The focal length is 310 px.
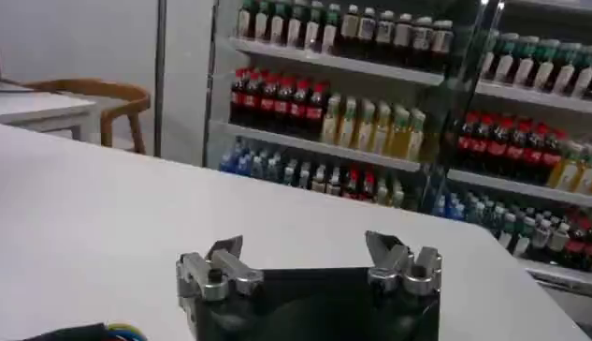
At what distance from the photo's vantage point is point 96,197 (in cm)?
48.4

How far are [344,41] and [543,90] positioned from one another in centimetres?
81.2

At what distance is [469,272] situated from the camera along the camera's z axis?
45.4cm

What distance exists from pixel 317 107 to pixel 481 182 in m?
0.741

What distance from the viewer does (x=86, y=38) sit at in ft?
6.650

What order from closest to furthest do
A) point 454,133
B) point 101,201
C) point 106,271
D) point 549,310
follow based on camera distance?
point 106,271 < point 549,310 < point 101,201 < point 454,133

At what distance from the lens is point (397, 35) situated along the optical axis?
4.010 feet

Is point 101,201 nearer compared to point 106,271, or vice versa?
point 106,271

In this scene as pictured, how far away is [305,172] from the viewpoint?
140.8 centimetres

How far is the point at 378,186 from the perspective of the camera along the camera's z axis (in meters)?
1.394

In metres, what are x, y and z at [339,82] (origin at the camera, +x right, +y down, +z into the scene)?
(0.228, -0.451, 1.607)

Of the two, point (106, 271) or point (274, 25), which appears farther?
point (274, 25)

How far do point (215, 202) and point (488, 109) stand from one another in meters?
1.425

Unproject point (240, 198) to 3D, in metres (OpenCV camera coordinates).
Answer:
(-0.100, 0.050, 0.563)

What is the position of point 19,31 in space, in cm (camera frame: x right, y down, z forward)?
(-185.3, -92.8, 209.7)

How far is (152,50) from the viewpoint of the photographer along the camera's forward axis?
1.965 meters

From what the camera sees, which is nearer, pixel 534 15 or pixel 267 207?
pixel 267 207

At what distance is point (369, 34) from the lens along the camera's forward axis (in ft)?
4.086

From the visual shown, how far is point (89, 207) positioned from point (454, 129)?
1163 millimetres

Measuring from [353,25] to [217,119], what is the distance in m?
0.707

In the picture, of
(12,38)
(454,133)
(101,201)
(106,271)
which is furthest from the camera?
(12,38)

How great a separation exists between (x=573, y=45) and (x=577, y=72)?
10.3 cm

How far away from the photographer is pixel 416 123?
1277 mm
